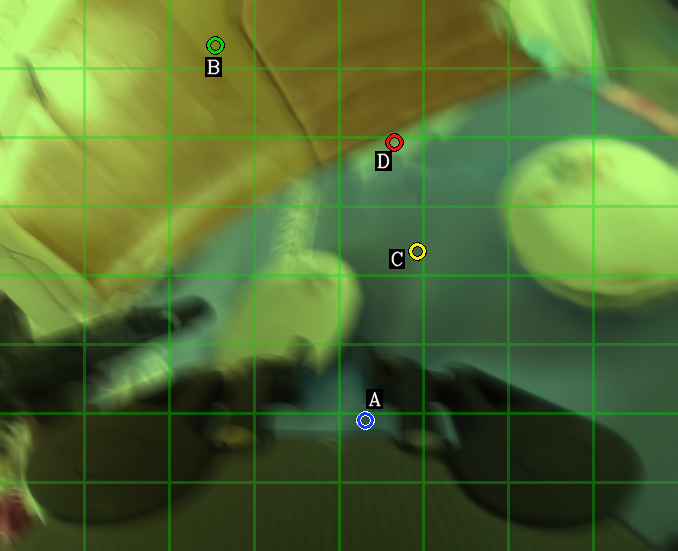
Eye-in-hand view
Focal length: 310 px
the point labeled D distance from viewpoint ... 354 millimetres
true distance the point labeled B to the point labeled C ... 427 millimetres
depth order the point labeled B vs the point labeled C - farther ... the point labeled B
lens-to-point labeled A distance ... 149 millimetres
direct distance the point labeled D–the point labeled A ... 315 millimetres
